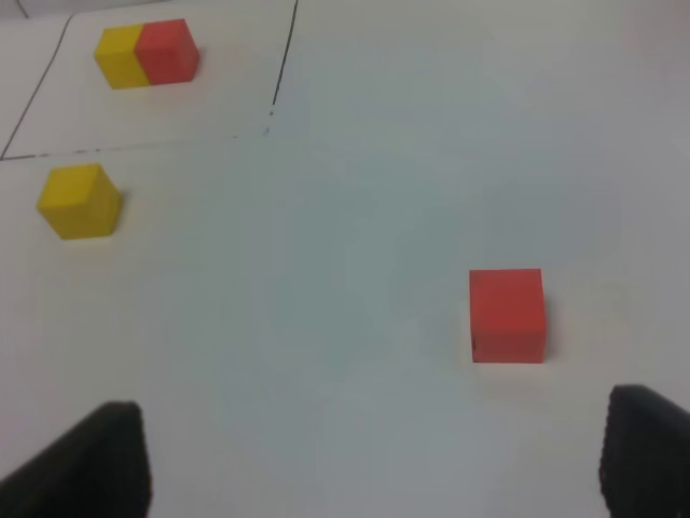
Operator: Looking at the red cube near (508,314), how wide is it? Round it.
Robot: About 4 centimeters
Operator: Tell me the distance from the camera to the red cube near (508,314). Round it.
Robot: About 35 centimeters
Operator: How broad is the yellow cube near (79,201)? Round it.
Robot: About 6 centimeters
